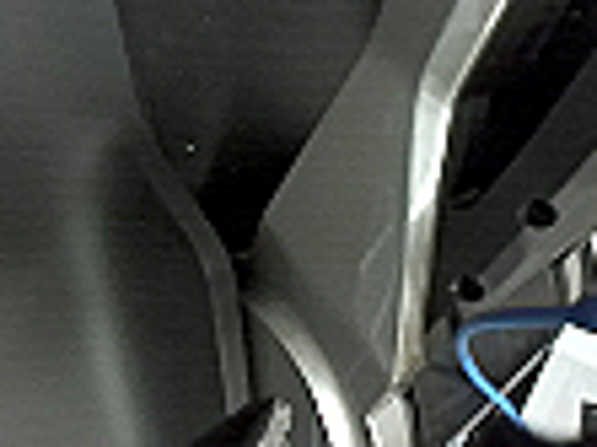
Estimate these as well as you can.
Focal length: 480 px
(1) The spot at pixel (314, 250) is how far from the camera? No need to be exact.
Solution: 16 centimeters
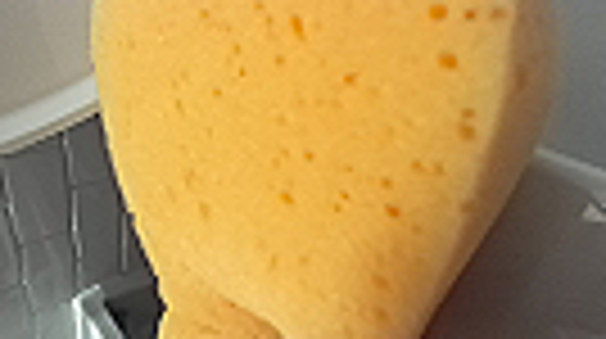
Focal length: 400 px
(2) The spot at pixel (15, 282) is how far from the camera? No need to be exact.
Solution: 57 centimeters
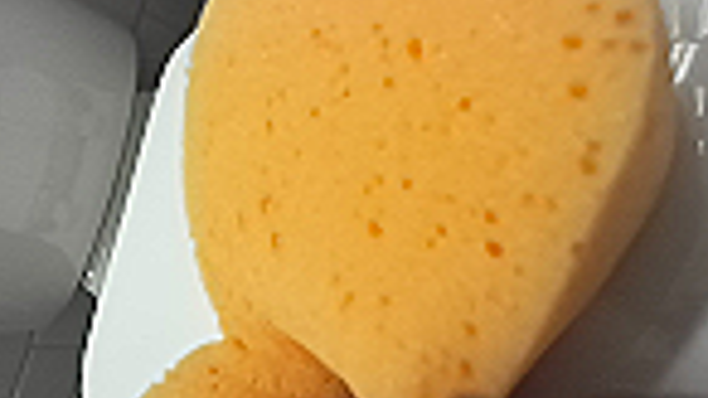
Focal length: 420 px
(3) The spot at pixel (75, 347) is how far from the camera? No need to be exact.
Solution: 60 centimeters
